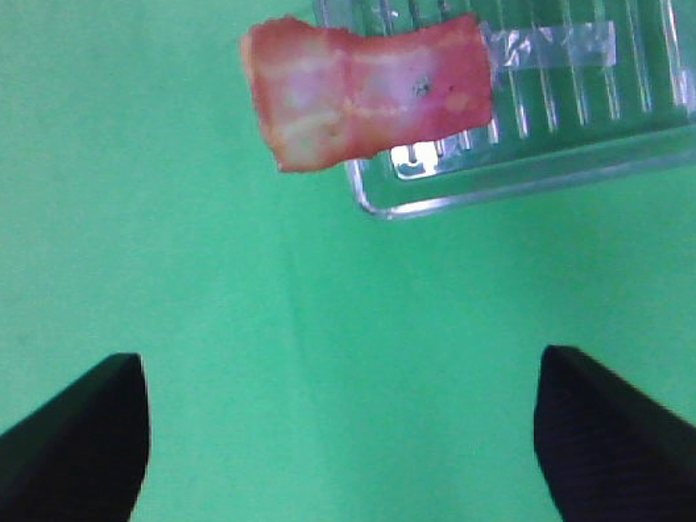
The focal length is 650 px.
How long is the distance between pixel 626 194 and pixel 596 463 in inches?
6.62

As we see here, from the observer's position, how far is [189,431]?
1.013ft

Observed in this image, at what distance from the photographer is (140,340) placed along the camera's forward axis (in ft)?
0.99

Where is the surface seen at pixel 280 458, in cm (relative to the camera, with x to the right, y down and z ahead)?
(-3.1, 8.9, 30.2)

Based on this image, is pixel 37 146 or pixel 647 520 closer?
pixel 647 520

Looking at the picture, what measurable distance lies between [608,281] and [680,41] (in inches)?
3.54

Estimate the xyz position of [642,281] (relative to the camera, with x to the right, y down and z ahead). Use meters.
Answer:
(0.111, 0.008, 0.250)

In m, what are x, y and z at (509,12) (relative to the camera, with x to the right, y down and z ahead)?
(0.059, -0.091, 0.236)

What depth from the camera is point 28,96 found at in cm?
28.5

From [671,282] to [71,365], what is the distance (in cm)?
26.5

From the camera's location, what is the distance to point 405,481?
29.1 centimetres

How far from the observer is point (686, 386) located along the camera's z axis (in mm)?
257

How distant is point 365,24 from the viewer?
248 mm

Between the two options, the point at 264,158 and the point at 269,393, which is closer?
the point at 264,158

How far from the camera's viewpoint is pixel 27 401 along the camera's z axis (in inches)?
12.76

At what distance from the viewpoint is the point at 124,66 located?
0.27m

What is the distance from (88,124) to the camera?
0.926 ft

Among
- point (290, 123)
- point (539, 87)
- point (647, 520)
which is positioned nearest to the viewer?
point (647, 520)

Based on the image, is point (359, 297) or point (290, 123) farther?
point (359, 297)

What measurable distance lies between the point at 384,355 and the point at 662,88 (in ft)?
0.48

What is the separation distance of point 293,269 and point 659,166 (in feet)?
0.48

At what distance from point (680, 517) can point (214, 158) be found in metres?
0.23

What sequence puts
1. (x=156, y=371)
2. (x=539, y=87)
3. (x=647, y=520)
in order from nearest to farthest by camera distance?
(x=647, y=520) < (x=539, y=87) < (x=156, y=371)
